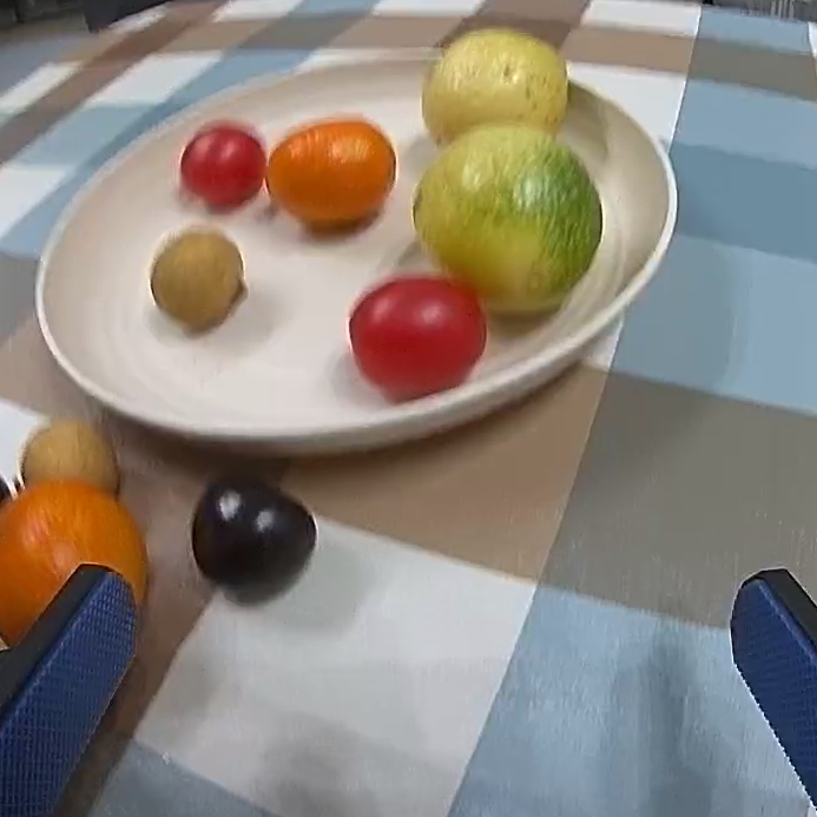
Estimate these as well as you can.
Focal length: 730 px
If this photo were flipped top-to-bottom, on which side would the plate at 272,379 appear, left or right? Left
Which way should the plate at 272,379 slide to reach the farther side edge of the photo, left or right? Right
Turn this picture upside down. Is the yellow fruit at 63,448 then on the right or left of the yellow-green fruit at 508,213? Right
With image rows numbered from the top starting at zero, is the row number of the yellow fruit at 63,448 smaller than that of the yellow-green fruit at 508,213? No
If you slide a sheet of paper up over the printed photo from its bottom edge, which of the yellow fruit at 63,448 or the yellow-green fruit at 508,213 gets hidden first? The yellow fruit
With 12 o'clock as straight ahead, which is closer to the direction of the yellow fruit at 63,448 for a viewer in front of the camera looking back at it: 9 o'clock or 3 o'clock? 3 o'clock
